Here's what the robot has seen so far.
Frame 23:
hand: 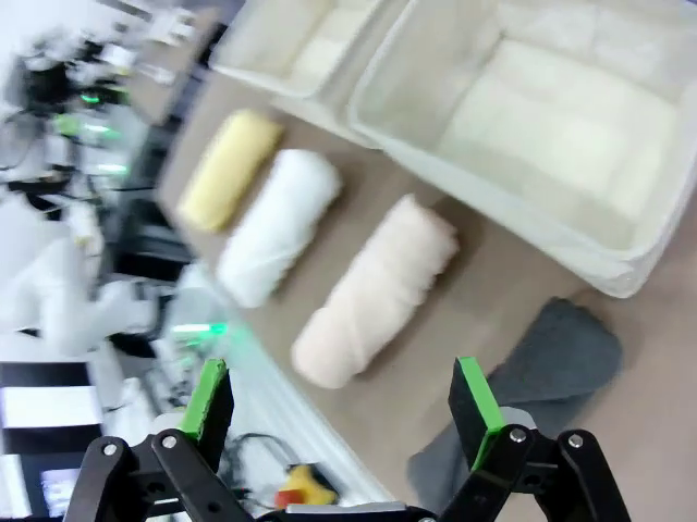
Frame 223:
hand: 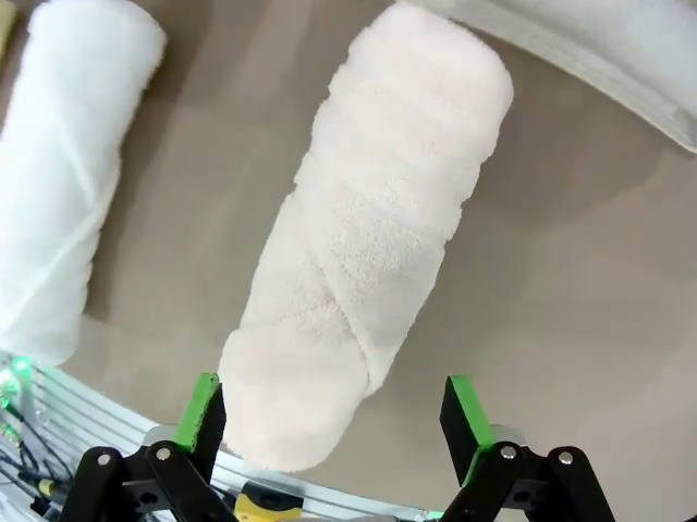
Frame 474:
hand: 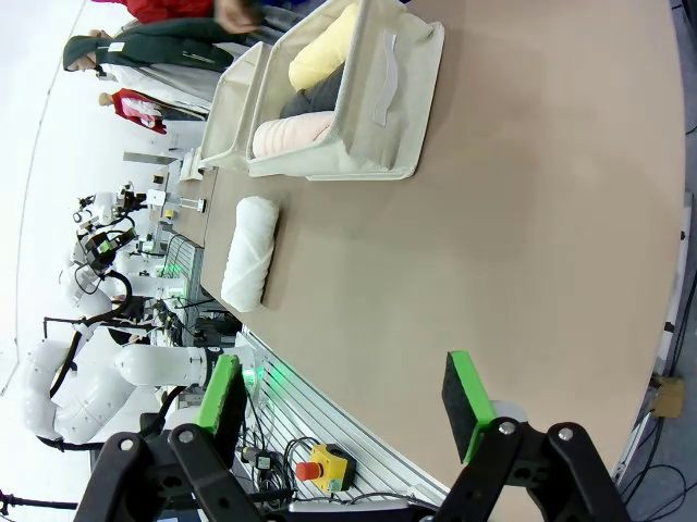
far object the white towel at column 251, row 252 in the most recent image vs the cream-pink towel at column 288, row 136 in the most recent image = white towel
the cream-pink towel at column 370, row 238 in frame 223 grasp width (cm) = 7
